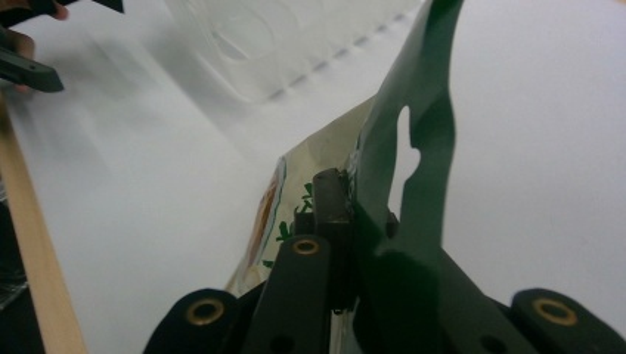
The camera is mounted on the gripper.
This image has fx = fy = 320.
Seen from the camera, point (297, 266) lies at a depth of 66 mm.
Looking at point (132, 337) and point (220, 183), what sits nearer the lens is point (132, 337).
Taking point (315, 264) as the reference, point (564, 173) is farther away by 143 mm.
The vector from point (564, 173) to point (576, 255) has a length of 57 mm.
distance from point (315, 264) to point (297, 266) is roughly 4 mm
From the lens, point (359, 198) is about 88 mm away.
